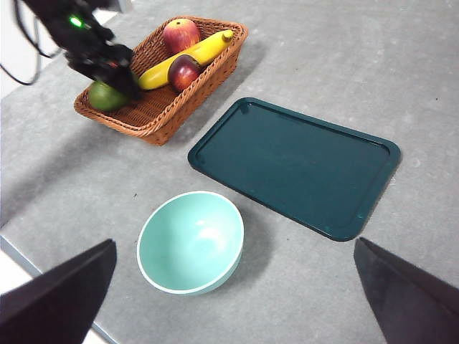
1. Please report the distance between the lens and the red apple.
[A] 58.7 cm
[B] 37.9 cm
A
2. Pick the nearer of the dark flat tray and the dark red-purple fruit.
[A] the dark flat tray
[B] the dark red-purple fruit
A
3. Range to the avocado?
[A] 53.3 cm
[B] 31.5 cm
A
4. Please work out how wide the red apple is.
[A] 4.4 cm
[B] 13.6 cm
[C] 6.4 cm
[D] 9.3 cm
C
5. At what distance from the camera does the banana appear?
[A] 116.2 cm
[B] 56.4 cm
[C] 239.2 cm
B
